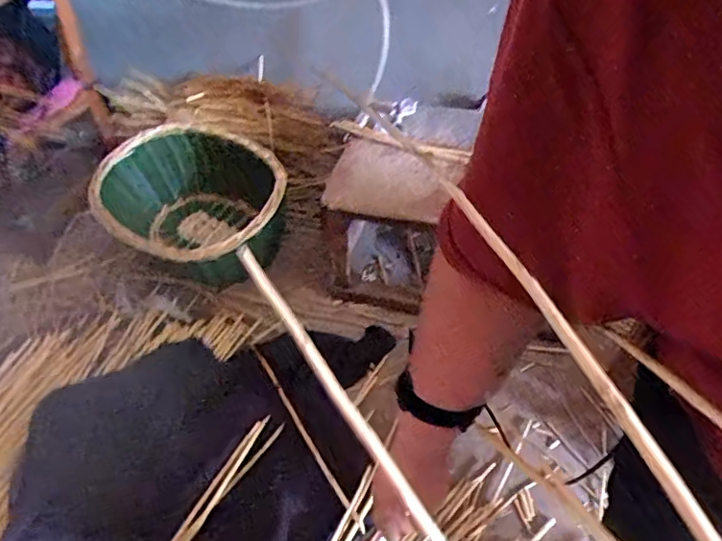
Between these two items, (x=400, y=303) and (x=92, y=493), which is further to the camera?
(x=400, y=303)

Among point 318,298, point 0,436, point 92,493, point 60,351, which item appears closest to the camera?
point 92,493

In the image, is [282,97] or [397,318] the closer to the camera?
[397,318]

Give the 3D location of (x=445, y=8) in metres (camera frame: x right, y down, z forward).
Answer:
(0.159, -0.497, 1.018)

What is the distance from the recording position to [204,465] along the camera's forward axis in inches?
30.21

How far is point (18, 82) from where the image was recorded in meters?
0.989

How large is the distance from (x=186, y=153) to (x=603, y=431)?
38.70 inches

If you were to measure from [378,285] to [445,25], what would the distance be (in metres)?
0.519

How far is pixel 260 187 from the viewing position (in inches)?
51.93

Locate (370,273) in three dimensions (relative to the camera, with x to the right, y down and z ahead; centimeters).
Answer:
(1.9, 0.7, 111.2)

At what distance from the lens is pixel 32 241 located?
1.212 metres

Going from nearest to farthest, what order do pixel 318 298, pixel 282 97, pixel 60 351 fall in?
pixel 60 351
pixel 318 298
pixel 282 97

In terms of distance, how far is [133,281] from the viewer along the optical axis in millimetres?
1155

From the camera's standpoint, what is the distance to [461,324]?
1.394ft

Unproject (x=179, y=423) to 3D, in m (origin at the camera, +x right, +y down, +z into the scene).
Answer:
(-0.266, 0.224, 0.785)

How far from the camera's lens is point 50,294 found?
1.142m

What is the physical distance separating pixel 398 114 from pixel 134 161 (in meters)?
0.583

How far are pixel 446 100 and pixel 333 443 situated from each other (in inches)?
27.63

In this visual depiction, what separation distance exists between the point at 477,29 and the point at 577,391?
710 millimetres

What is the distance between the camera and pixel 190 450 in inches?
30.36

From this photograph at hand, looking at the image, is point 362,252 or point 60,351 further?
point 362,252

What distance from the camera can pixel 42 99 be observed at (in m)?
0.998

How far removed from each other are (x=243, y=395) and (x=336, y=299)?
0.953 ft
